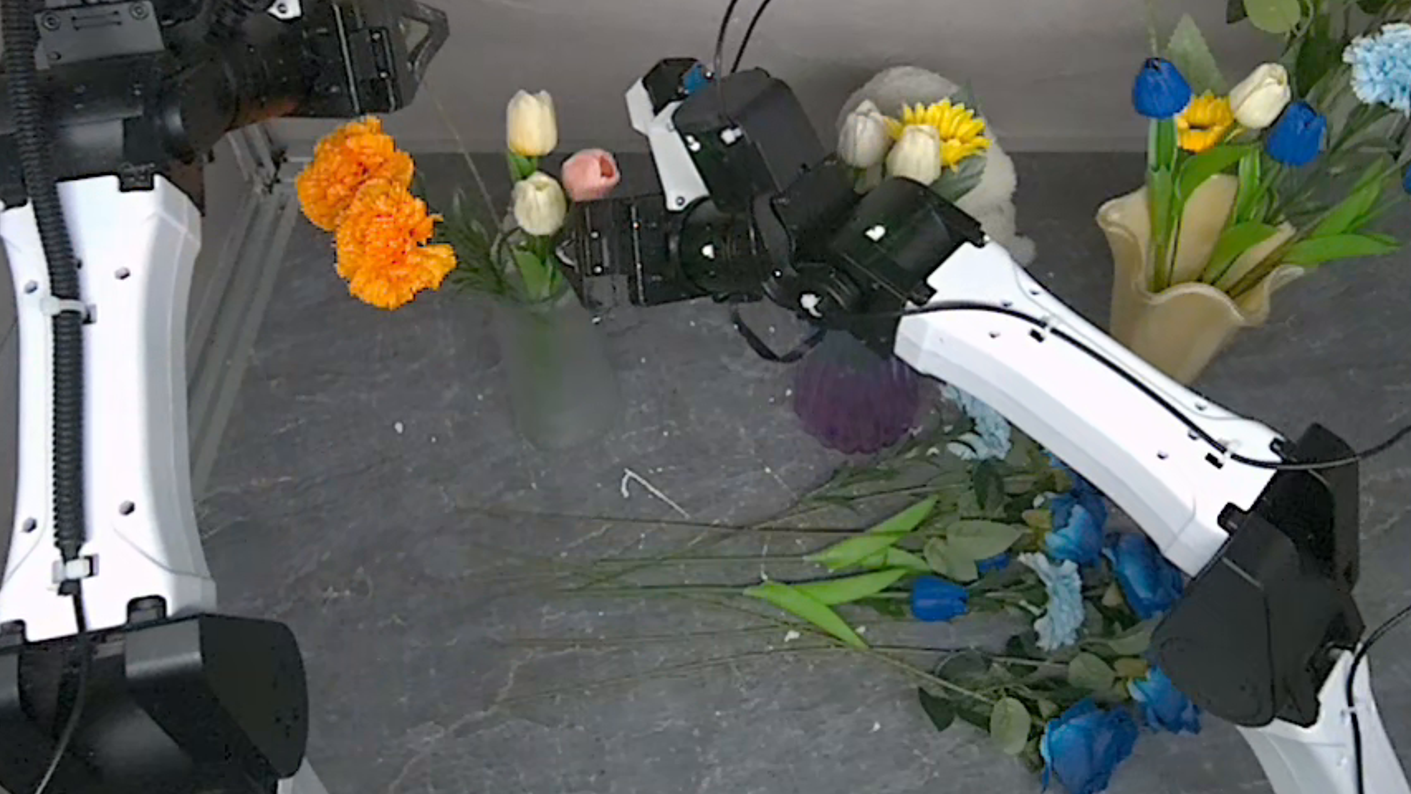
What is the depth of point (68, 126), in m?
0.491
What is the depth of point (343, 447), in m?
1.021
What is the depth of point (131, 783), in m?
0.473
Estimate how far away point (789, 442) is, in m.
1.017
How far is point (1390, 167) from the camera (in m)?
0.781
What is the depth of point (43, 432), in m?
0.452
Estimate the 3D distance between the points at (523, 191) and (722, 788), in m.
0.436
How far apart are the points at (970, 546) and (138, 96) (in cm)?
65.6
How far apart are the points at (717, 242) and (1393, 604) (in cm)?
62.4
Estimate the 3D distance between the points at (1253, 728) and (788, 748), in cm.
38.8
